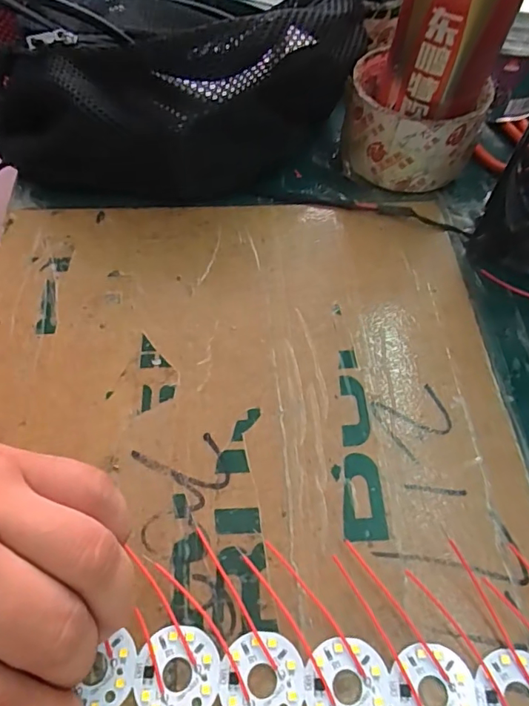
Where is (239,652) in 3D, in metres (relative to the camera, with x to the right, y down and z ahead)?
(-0.009, 0.110, 0.181)

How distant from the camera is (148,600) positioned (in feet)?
0.622

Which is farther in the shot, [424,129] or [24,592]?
[424,129]

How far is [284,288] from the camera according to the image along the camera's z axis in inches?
10.55

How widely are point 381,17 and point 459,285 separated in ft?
0.707

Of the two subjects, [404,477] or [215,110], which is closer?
[404,477]

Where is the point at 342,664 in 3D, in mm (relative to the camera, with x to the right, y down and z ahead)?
(29, 114, 180)

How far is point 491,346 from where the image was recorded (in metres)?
0.254

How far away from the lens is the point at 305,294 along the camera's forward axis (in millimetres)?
266

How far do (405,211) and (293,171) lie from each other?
78 millimetres

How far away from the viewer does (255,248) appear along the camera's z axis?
11.20 inches

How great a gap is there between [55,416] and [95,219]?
12.7 centimetres

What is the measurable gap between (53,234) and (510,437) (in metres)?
0.265

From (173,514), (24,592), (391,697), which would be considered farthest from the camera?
(173,514)

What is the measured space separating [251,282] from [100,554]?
0.162 meters

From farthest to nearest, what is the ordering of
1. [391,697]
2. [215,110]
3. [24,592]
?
[215,110] > [391,697] > [24,592]

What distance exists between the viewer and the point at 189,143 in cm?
27.3

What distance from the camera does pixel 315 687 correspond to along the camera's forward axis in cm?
17.6

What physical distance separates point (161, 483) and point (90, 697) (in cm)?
7.8

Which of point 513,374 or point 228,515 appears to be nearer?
point 228,515

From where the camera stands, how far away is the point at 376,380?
241 millimetres

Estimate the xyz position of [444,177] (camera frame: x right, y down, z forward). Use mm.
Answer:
(113, -110, 309)

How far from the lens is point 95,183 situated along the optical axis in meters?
0.295
